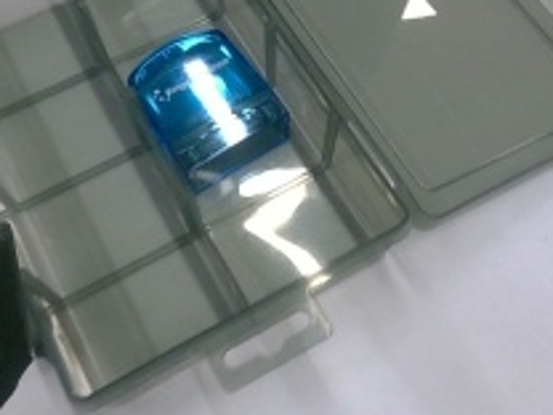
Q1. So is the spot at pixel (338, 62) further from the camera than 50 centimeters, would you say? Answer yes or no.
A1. No.

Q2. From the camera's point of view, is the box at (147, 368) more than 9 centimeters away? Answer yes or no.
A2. Yes.

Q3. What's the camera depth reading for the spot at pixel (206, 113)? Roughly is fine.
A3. 24 centimeters.

